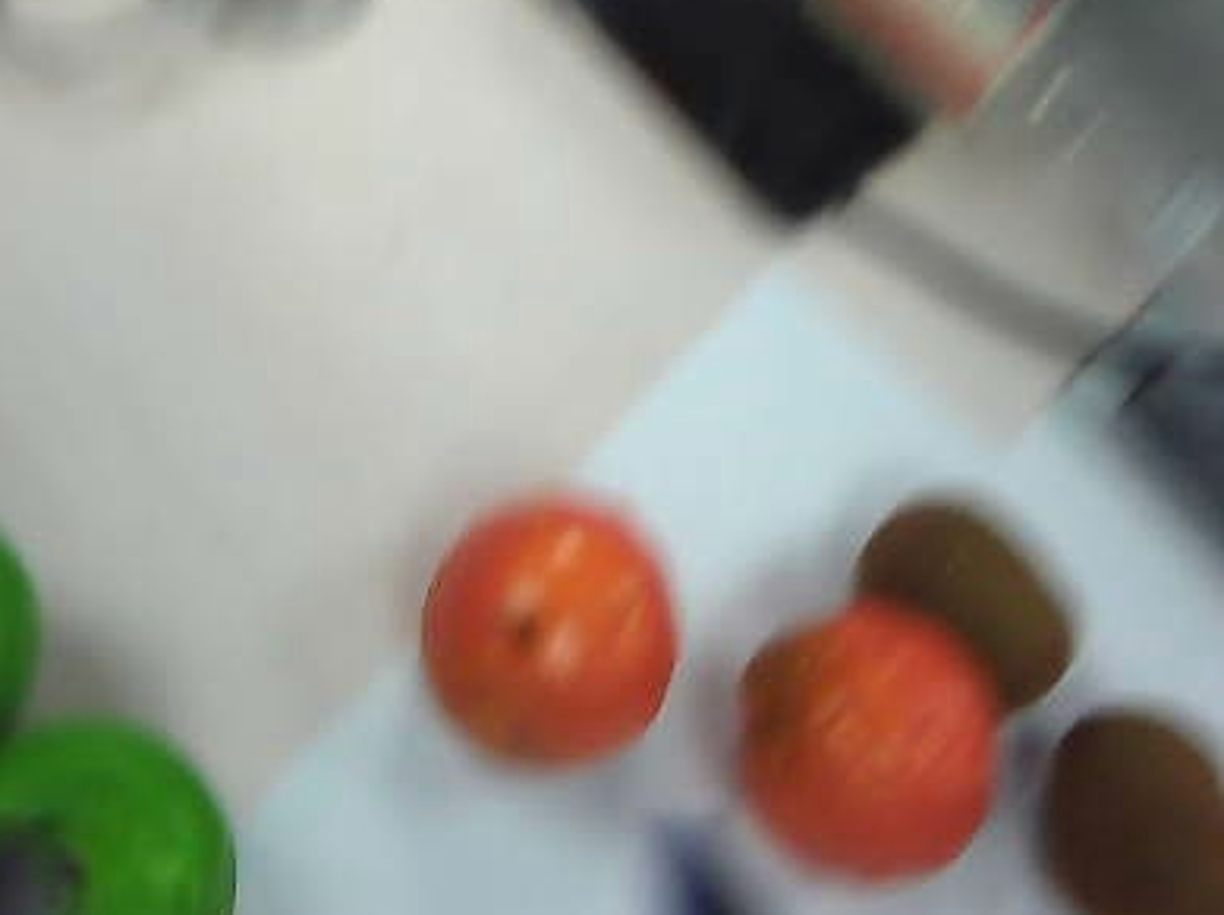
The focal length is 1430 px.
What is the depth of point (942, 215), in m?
0.550
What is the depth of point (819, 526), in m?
0.485
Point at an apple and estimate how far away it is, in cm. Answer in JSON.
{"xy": [89, 866], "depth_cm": 33.1}
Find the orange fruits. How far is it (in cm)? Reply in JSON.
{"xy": [549, 624], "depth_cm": 38.6}
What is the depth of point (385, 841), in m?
0.414
